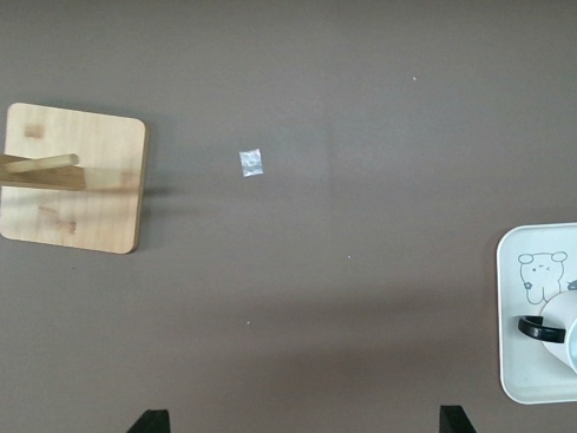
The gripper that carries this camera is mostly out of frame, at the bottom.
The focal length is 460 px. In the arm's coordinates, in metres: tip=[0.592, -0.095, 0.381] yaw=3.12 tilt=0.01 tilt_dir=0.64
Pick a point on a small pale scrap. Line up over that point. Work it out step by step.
Small pale scrap: at (253, 157)
Where the gripper would land: (331, 267)
Offset right in the image ~ -0.091 m
Offset up in the image ~ 0.132 m
Image right, in the arm's axes = (cos(yaw), sin(yaw)) = (cos(3.12), sin(3.12)) = (-1.000, 0.022)
Image up, in the arm's axes = (-sin(yaw), cos(yaw)) = (-0.022, -1.000)
Move = offset right * image right + offset up * image up = -0.091 * (-1.000, 0.022) + 0.132 * (-0.022, -1.000) = (0.088, -0.134) m
New position = tip + move = (0.592, -0.095) + (0.088, -0.134) = (0.680, -0.229) m
Length of the move = sqrt(0.088**2 + (-0.134)**2) = 0.160 m
Lined up to begin with (within 0.02 m)? 0.160 >= 0.02, so no
